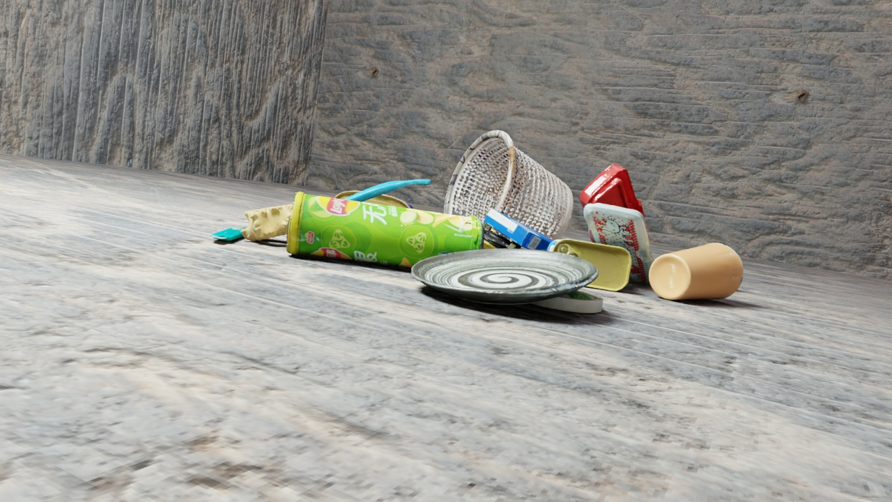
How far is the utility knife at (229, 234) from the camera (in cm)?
79.9
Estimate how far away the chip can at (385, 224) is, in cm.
73.6
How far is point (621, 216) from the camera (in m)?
0.86
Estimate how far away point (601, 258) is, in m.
0.83
